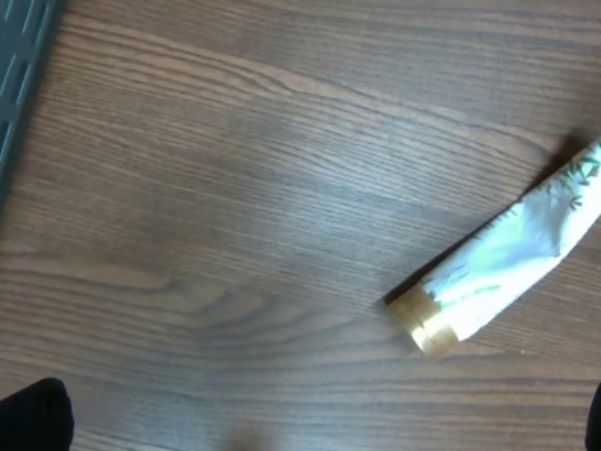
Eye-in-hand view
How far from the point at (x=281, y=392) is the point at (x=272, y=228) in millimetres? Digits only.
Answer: 118
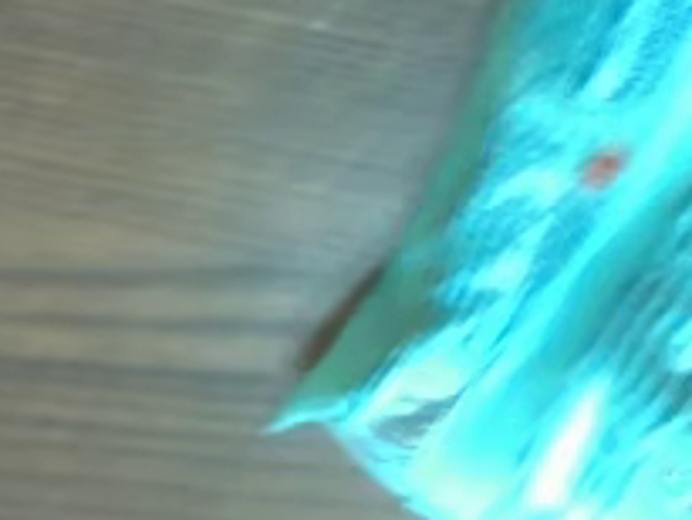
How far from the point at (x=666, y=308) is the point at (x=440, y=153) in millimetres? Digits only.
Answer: 50
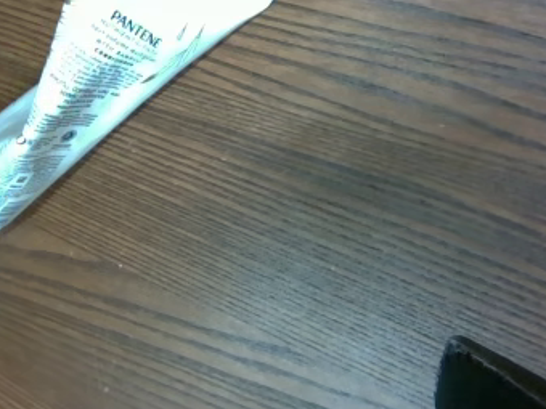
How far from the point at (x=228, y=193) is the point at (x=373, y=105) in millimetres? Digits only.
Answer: 72
